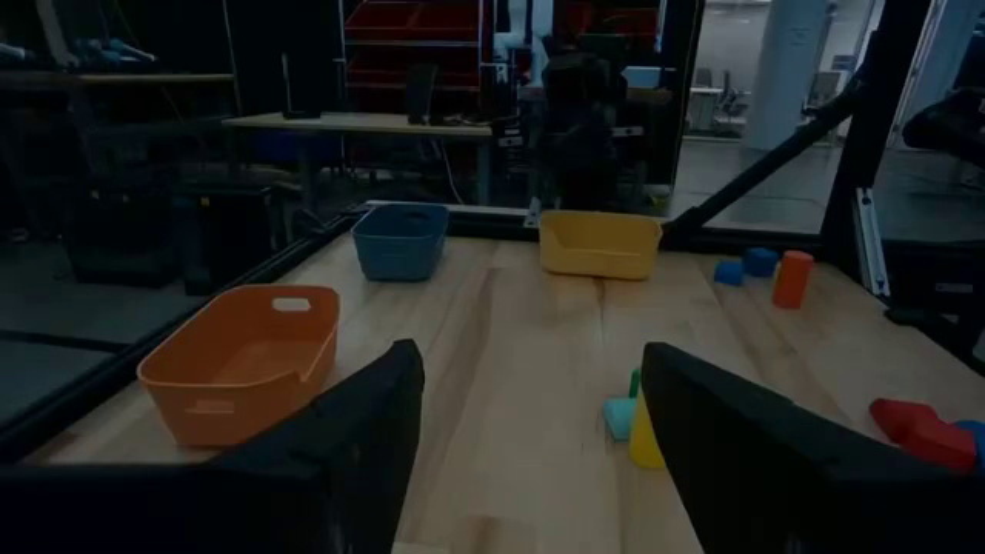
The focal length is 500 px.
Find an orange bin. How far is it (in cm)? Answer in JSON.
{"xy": [240, 367], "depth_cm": 41.6}
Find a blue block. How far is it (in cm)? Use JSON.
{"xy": [730, 268], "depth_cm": 61.9}
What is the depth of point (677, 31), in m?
2.707
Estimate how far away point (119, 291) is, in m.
2.372
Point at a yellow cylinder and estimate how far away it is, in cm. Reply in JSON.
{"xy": [644, 451], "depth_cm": 32.6}
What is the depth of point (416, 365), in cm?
9.3
